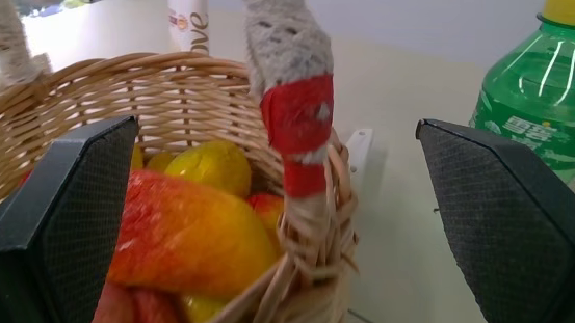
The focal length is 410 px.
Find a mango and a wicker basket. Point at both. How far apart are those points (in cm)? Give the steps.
Mango: pixel (190, 239), depth ≈ 16.6 cm
Wicker basket: pixel (187, 99), depth ≈ 26.7 cm
Difference in the image plane ≈ 6.1 cm
Depth difference = 26.7 - 16.6 = 10.1 cm
Distance = √(difference in the image plane² + depth difference²) = √(6.1² + 10.1²) = 11.8 cm
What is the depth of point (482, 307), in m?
0.075
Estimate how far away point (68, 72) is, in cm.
24.3
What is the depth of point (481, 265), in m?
0.075
